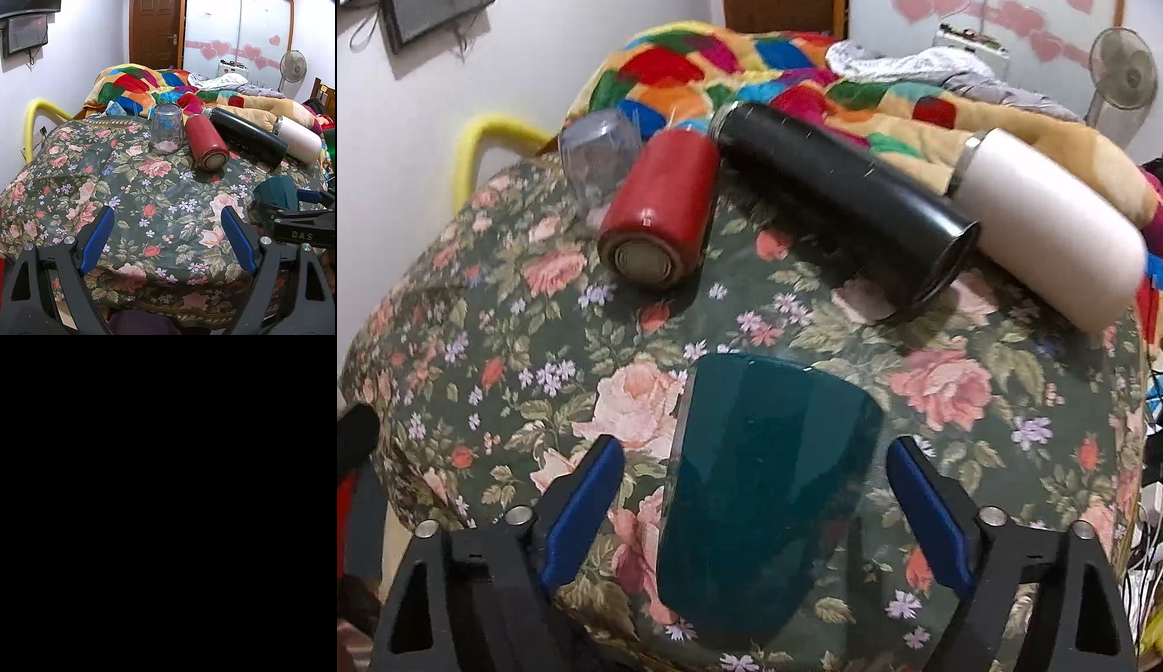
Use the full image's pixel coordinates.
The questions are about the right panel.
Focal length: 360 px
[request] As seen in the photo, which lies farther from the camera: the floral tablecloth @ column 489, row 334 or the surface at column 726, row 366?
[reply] floral tablecloth @ column 489, row 334
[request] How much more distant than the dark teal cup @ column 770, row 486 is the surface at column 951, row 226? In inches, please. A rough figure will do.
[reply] 2
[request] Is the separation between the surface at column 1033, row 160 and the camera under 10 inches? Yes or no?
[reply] yes
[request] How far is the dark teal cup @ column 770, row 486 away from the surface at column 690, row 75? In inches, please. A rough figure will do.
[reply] 29
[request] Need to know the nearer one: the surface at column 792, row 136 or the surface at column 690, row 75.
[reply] surface at column 792, row 136
